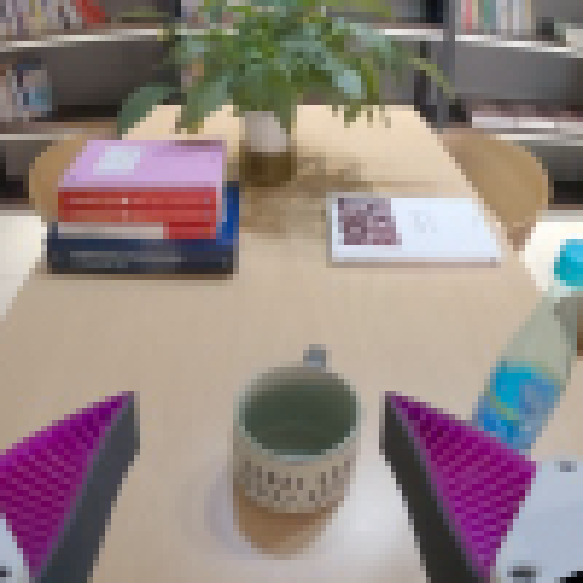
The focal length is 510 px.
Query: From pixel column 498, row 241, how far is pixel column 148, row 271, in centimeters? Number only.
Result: 50.2
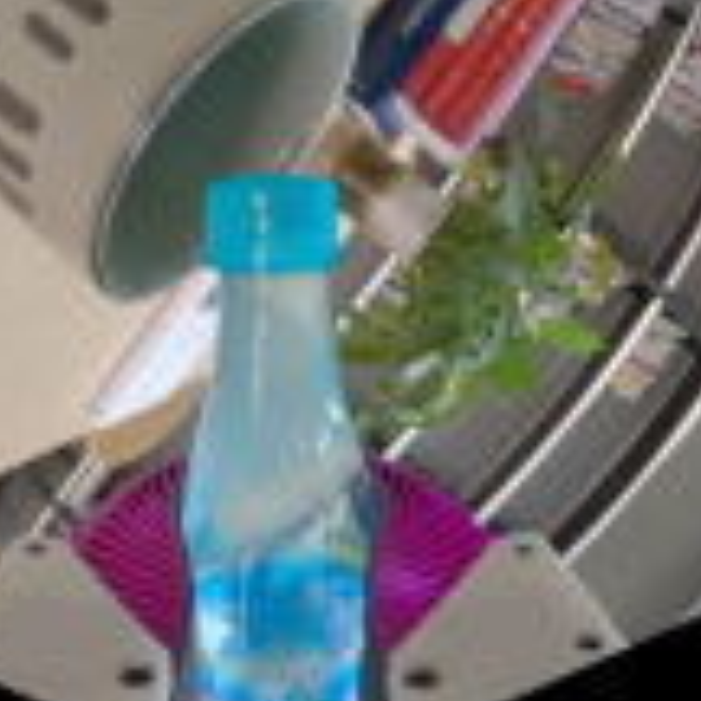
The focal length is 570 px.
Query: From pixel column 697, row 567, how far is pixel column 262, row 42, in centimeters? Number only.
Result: 293.7
